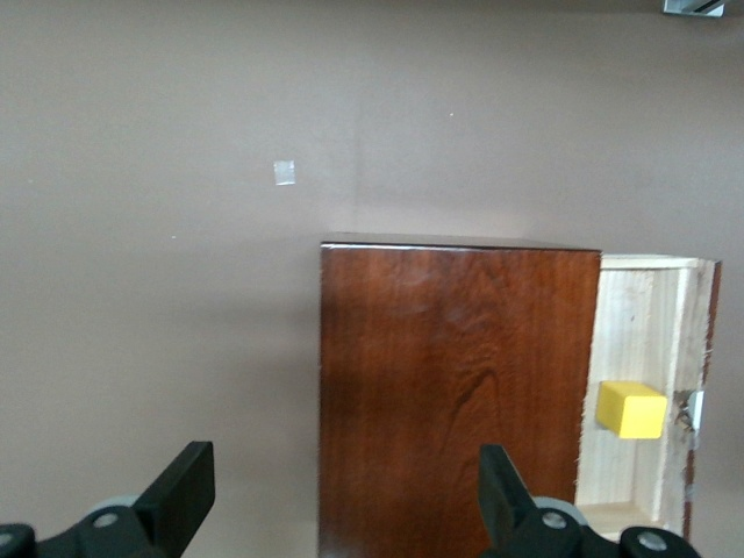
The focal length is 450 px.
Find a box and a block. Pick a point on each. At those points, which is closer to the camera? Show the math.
Box: at (459, 395), depth ≈ 42.1 cm
Block: at (630, 409), depth ≈ 48.8 cm
Comparison: 42.1 < 48.8
Closer to the camera: box
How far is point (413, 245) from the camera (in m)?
0.40
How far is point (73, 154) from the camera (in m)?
0.56
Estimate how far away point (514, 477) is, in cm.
12.6
